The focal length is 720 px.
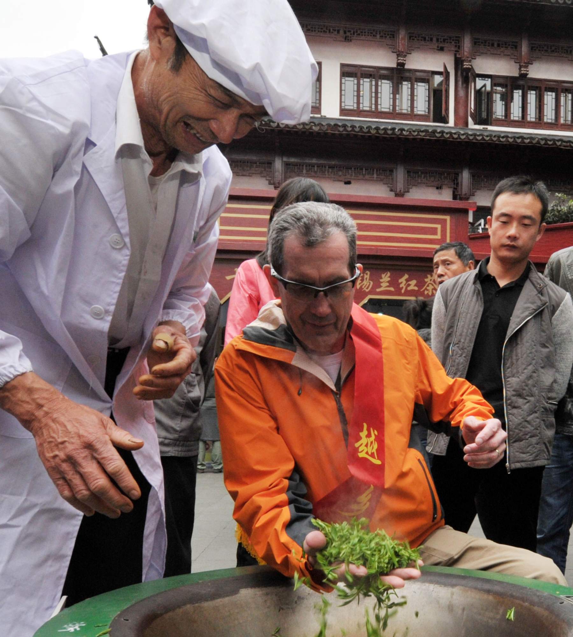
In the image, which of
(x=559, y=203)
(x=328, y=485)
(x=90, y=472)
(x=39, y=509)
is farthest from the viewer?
(x=559, y=203)

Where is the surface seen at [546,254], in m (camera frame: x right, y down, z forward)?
(4.13, -1.02, 11.43)

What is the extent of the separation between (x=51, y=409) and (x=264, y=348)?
0.76m

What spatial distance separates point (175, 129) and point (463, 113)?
14592 millimetres

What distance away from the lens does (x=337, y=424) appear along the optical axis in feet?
6.54

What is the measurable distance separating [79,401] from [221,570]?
562 millimetres

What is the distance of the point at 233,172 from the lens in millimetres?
13297

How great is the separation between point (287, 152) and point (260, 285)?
10.4m

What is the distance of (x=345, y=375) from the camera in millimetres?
2070

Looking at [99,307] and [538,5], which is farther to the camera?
[538,5]

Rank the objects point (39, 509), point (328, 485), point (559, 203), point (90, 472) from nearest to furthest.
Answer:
point (90, 472), point (39, 509), point (328, 485), point (559, 203)

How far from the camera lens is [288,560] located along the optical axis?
64.1 inches

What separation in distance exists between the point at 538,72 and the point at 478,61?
134 centimetres

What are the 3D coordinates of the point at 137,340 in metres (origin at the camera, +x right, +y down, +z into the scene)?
(-0.39, 0.06, 1.89)

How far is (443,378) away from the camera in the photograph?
2.22 m

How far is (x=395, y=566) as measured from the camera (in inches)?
59.0

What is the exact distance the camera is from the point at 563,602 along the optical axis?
1540mm

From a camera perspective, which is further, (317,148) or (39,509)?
(317,148)

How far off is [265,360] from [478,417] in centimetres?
63

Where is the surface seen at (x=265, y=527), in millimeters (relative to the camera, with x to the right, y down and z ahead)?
(-49, 494, 1697)

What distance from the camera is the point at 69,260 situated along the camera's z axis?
1.60 metres

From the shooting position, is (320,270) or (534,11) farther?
(534,11)

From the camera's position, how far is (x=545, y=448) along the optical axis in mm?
3146
